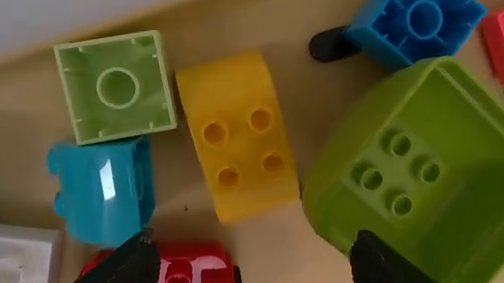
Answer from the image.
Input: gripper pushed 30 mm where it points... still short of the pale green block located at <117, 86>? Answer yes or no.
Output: yes
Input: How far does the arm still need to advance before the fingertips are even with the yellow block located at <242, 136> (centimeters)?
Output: 3.9
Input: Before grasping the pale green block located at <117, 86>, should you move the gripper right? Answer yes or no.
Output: no
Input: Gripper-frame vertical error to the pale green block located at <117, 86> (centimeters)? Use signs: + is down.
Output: -3.1
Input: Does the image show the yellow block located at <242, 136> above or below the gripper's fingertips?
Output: above
